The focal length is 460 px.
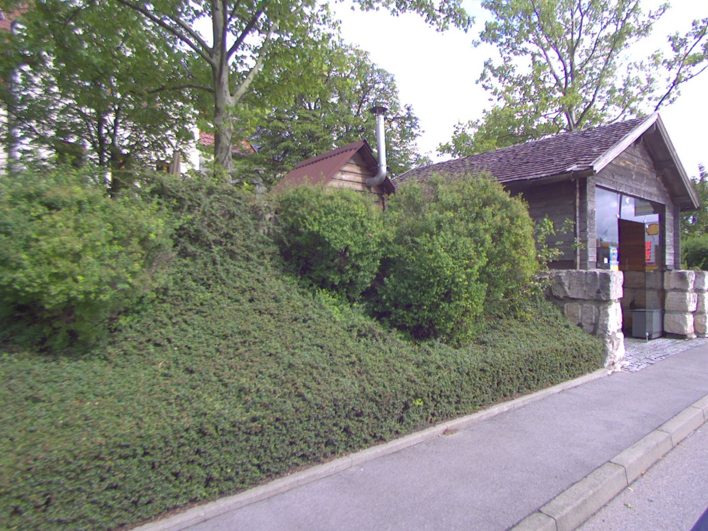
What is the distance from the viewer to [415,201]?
4.84 metres

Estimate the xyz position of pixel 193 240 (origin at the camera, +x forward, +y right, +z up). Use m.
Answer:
(3.92, -1.35, 0.20)

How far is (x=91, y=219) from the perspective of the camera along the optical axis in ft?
8.64

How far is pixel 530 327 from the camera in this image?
538cm

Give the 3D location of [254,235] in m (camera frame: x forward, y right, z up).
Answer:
(4.17, -0.89, 0.26)

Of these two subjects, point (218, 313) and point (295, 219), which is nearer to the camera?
point (218, 313)

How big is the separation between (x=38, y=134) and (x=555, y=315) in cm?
1135

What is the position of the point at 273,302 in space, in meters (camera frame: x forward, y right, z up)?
(3.72, -0.64, -0.28)

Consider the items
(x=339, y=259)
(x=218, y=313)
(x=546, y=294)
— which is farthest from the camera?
(x=546, y=294)

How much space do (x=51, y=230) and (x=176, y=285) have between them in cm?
115

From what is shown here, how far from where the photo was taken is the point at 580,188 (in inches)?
251

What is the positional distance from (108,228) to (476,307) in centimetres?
318

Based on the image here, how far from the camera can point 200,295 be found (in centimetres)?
347

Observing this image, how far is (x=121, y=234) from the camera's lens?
9.54 feet

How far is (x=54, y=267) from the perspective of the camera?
237 centimetres

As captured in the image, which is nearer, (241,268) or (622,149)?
(241,268)

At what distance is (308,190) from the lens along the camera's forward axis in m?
4.31

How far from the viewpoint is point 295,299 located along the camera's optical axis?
3860 mm

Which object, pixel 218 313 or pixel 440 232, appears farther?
pixel 440 232

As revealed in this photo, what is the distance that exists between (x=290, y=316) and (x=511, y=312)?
3.15 meters

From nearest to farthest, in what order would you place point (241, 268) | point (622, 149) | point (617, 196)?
point (241, 268) → point (622, 149) → point (617, 196)

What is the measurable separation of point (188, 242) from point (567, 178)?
5.27 meters

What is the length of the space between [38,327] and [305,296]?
190cm
